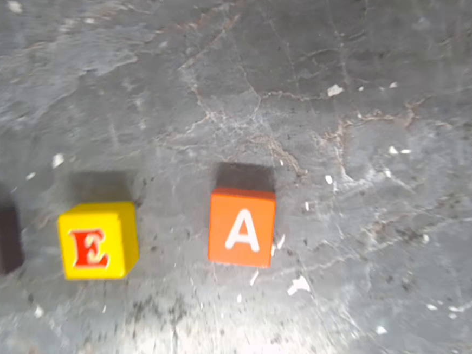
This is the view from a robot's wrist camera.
Can you tell whether the block located at column 241, row 209 is broader than 5 cm? Answer yes or no.

No

Distance of the block located at column 241, row 209 from the lens? (Unit: centimetres)

Approximately 16.3 cm

